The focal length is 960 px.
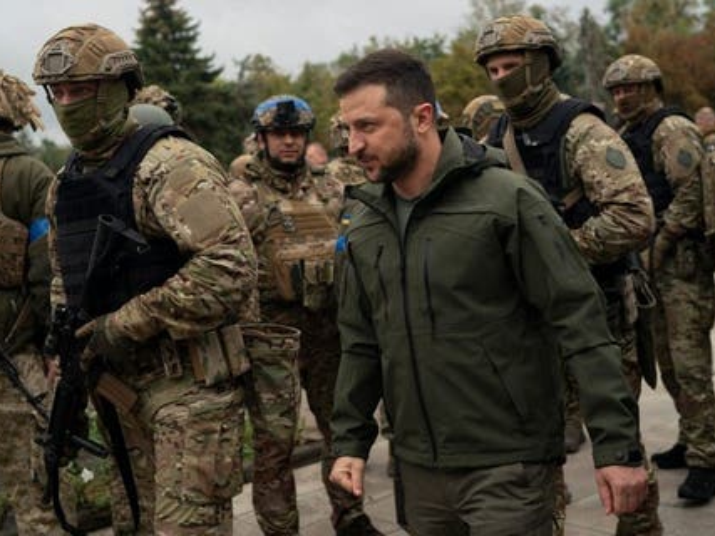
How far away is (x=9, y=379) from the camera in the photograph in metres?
4.53

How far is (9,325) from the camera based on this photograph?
15.2 ft

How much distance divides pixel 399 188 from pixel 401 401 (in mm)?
680

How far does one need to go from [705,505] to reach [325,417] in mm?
2214

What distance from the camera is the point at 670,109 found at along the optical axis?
6.15m

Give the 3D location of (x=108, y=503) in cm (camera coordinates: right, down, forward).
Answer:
(-152, 144, 585)

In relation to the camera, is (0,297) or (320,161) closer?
(0,297)

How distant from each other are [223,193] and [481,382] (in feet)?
4.03

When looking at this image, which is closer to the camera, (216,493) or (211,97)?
(216,493)

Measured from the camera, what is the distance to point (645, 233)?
4265 mm

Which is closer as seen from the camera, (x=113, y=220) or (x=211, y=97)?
(x=113, y=220)

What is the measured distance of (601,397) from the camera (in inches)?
109

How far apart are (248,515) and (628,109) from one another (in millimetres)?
3562

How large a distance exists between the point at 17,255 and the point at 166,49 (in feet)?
147

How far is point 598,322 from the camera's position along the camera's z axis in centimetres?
287

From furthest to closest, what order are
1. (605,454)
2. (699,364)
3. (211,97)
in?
(211,97)
(699,364)
(605,454)

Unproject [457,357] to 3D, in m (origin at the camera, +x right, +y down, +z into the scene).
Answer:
(0.30, 0.27, 2.93)

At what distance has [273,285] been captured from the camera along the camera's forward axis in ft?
18.4

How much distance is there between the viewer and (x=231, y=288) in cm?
342

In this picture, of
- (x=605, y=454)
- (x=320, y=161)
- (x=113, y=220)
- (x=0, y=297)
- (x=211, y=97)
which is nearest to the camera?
(x=605, y=454)

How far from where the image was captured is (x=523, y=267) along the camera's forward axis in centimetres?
294

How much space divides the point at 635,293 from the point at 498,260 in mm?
1926

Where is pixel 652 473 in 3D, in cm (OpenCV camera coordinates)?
(132, 92, 435)
